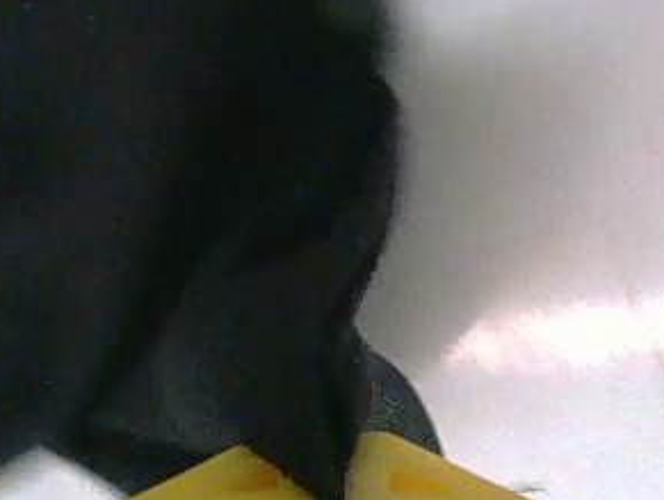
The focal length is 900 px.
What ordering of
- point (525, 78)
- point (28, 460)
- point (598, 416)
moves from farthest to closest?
point (28, 460) > point (598, 416) > point (525, 78)

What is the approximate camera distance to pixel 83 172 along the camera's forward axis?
233 mm

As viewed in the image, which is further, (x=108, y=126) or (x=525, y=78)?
(x=108, y=126)

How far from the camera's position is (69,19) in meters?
0.22

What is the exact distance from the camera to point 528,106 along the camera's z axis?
176 mm

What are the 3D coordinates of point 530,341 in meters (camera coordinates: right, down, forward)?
(0.044, 0.020, 0.202)

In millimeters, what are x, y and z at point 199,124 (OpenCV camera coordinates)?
(-31, -30, 211)

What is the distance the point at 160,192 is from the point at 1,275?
0.07 metres

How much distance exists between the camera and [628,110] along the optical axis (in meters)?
0.17

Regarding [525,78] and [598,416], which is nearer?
[525,78]

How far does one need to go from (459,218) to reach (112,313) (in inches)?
4.13

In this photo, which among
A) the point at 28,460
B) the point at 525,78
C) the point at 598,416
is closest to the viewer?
the point at 525,78

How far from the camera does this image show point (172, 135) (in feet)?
0.71

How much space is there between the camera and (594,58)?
0.17m

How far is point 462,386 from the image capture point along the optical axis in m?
0.21

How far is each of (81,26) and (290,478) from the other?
0.16m

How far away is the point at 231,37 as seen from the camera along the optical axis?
0.654 feet

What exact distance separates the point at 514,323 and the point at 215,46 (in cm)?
9.2

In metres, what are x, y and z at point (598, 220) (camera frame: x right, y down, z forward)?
(0.054, -0.006, 0.182)

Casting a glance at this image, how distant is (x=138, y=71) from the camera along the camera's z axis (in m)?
0.21

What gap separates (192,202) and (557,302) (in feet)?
0.29

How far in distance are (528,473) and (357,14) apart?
0.12 meters

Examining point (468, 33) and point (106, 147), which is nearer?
point (468, 33)
